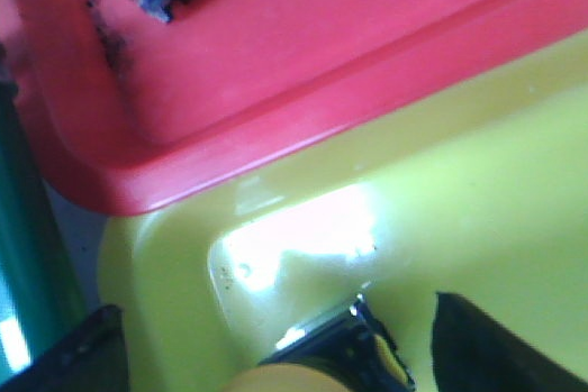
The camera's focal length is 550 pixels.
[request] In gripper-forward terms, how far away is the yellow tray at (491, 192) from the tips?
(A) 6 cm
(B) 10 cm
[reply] A
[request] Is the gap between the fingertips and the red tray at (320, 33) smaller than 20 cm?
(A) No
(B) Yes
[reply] B
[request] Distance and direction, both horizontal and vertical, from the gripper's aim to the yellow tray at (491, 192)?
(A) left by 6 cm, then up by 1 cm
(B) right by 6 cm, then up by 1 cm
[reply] B
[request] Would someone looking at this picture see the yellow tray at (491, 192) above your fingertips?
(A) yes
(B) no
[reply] A
